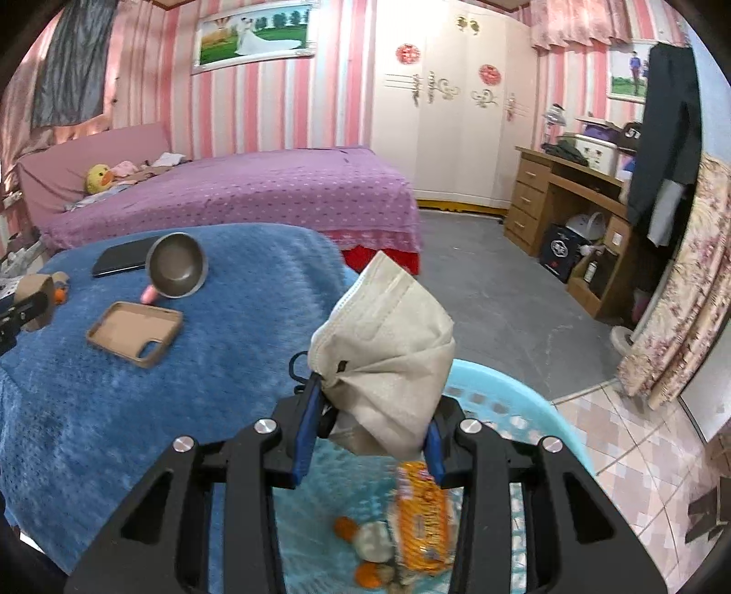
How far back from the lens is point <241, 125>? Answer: Approximately 2.31 metres.
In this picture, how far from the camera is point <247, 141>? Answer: 2.42 metres from the camera.
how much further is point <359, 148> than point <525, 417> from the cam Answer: Around 1.97 metres deeper.
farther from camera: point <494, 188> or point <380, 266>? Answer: That's point <494, 188>.
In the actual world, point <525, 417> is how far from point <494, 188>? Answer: It's about 2.67 metres.
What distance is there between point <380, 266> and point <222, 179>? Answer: I get 1.25 metres.
